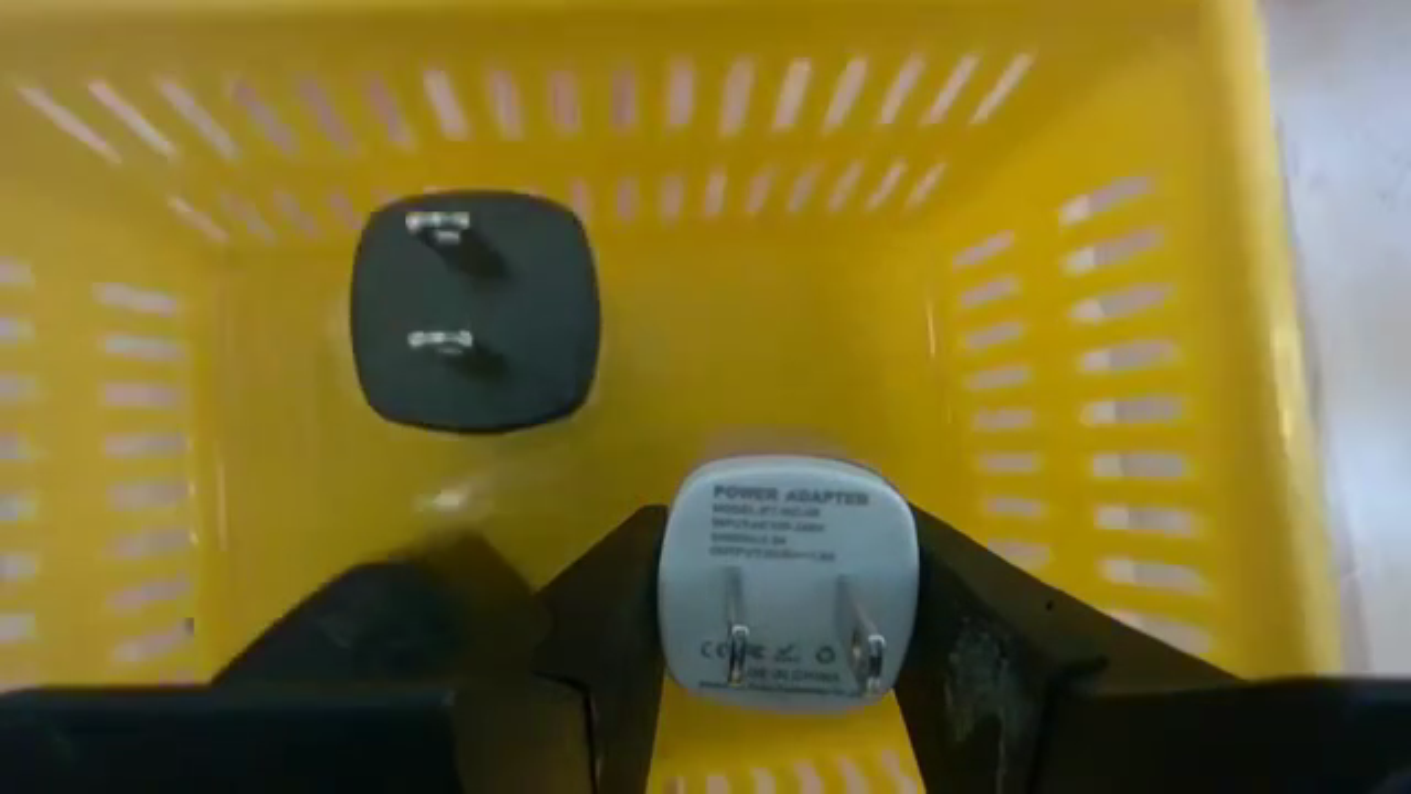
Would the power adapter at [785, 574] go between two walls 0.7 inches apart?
no
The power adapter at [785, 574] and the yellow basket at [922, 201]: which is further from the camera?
yellow basket
